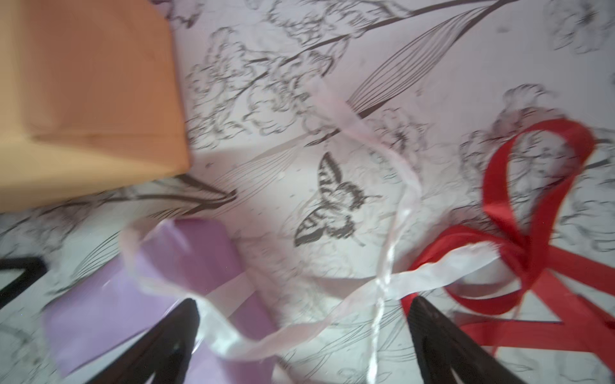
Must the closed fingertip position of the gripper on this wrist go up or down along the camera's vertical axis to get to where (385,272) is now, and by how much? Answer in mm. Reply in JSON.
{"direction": "down", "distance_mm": 22}

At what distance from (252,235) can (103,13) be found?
20.5cm

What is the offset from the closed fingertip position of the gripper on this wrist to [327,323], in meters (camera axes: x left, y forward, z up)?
(-0.024, 0.110, -0.069)

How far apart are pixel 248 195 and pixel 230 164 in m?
0.037

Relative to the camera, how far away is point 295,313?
0.693ft

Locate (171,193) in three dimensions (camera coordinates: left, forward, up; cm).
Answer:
(14.8, 24.4, -0.5)

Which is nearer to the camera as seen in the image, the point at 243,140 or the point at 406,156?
the point at 406,156

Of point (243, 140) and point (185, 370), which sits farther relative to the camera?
point (243, 140)

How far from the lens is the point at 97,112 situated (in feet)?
0.480

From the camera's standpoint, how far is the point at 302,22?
0.747 feet

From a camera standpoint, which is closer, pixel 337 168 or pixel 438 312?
pixel 438 312

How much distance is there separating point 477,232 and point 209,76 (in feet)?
0.990

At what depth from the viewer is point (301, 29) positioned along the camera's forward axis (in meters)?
0.228

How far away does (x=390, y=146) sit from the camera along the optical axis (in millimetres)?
205

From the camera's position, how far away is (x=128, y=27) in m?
0.184

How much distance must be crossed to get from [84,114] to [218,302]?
0.478 ft

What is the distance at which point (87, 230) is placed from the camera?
0.861 feet

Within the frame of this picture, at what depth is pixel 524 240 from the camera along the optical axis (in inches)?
6.87

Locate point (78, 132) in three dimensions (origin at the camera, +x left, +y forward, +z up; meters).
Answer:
(0.139, 0.134, 0.032)

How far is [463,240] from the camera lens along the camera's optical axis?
0.179 m

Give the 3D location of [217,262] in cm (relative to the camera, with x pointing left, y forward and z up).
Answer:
(7.1, 18.0, -5.8)

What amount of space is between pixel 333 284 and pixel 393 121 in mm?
155

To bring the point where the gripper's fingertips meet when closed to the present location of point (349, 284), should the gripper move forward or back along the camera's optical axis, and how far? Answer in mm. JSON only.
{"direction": "forward", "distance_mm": 109}

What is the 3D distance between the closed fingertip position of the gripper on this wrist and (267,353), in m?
0.083

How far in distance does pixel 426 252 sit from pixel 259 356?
155 mm
